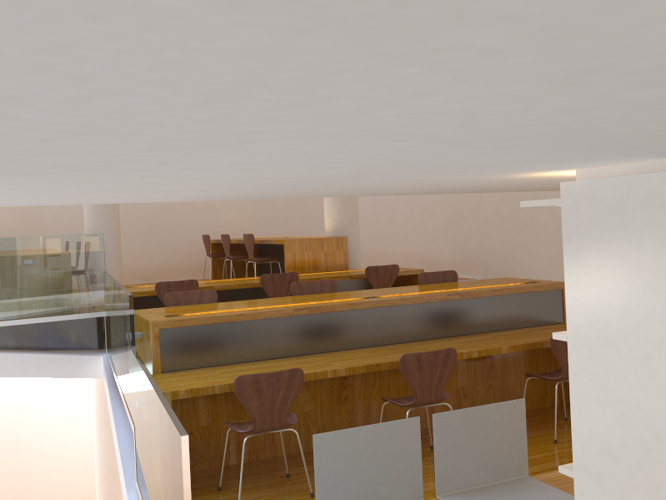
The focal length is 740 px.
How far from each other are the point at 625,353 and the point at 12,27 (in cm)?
153

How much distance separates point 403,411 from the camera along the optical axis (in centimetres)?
509

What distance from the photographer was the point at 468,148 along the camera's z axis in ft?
3.56

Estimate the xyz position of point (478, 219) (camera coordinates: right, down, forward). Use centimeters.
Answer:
(179, -38, 911)

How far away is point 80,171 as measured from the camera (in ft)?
3.89

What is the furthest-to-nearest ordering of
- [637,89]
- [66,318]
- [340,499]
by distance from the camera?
[66,318]
[340,499]
[637,89]

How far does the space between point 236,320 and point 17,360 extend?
334 cm

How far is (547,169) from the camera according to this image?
5.61ft

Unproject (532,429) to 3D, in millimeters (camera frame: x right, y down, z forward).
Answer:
(1346, 1209, 5040)

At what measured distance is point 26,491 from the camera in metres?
10.5

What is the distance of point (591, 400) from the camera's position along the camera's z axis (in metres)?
1.73

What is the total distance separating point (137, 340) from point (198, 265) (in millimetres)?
6621

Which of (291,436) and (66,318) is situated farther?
(66,318)

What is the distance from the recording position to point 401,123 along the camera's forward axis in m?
0.78

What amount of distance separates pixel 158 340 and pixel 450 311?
207cm

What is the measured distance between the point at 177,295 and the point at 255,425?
175cm

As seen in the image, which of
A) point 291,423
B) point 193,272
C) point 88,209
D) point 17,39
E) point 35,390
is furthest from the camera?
point 193,272

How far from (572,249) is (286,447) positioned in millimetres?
3349

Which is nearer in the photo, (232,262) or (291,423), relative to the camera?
(291,423)

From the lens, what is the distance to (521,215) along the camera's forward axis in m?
8.36

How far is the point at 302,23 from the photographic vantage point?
1.22ft

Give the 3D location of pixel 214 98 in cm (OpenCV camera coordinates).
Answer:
(-9, -12, 58)

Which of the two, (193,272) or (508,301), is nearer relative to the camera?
(508,301)
